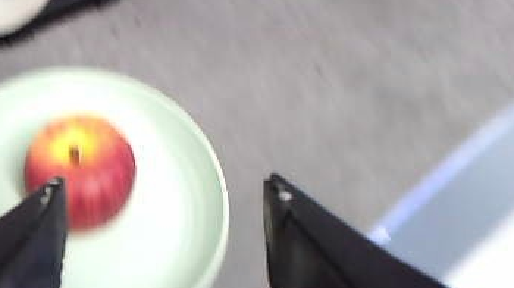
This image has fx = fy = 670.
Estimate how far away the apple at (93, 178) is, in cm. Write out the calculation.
True span: about 7.0 cm
Opposite edges: (40, 133), (124, 205)
Span in the image = sqrt((124 - 40)^2 + (205 - 133)^2) = 111 px
Depth = focal length * true span / span in the image = 670 * 7.0 / 111 = 42.3 cm
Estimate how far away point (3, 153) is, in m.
0.471
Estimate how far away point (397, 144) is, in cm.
55.2
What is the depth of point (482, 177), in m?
0.558
